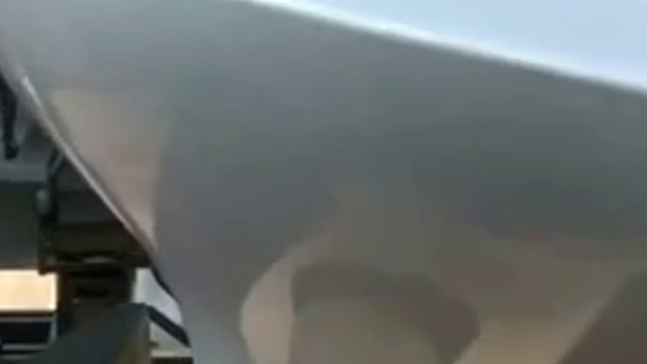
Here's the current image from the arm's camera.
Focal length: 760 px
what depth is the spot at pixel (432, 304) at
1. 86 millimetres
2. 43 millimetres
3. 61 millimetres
3. 61 millimetres

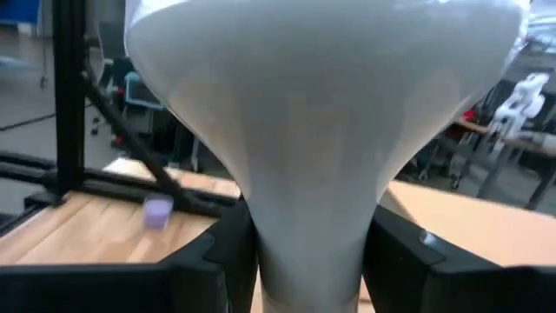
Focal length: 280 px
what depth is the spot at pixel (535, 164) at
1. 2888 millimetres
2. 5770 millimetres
1. 2888 millimetres

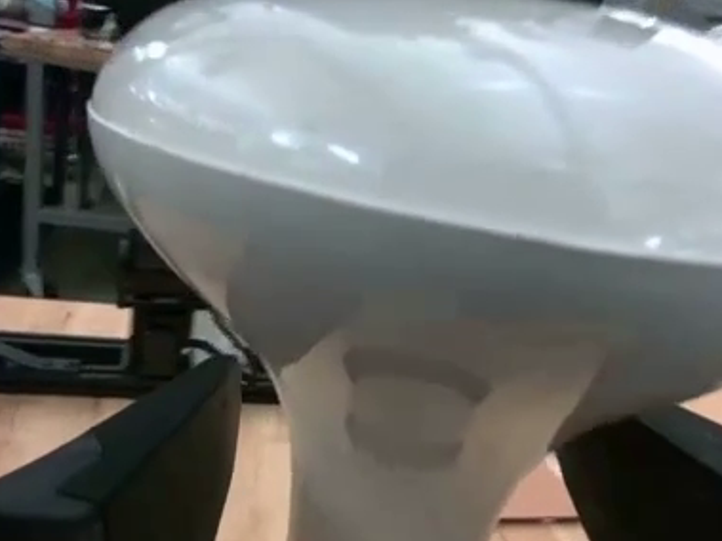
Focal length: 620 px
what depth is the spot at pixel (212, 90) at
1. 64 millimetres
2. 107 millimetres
1. 64 millimetres

